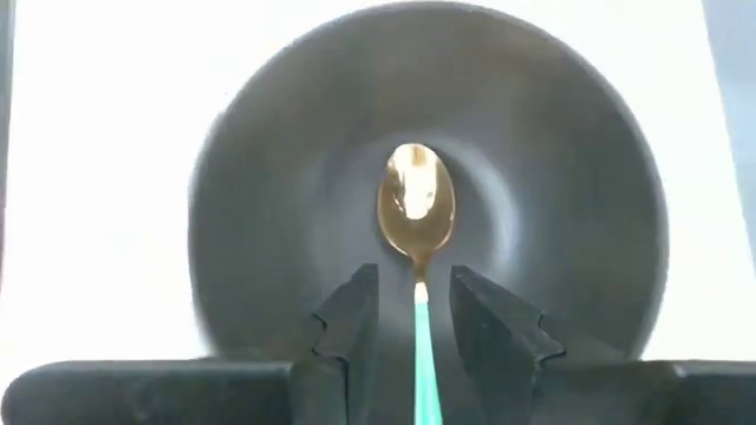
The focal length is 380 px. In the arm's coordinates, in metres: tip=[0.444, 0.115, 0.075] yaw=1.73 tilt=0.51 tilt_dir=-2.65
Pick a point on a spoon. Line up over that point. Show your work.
Spoon: at (429, 230)
Going straight down, the gripper lands at: (427, 272)
Error right in the image ≈ 0.002 m
Error up in the image ≈ 0.017 m
Image right, in the arm's axes = (cos(yaw), sin(yaw)) = (cos(1.73), sin(1.73)) = (-0.159, 0.987)
Image up, in the arm's axes = (-sin(yaw), cos(yaw)) = (-0.987, -0.159)
Move = error right * image right + error up * image up = 0.002 * (-0.159, 0.987) + 0.017 * (-0.987, -0.159) = (-0.017, -0.001) m
New position = tip + move = (0.444, 0.115) + (-0.017, -0.001) = (0.427, 0.114) m
Length of the move = sqrt((-0.017)^2 + (-0.001)^2) = 0.017 m
Already lined up (within 0.02 m)? 0.017 < 0.02, so yes
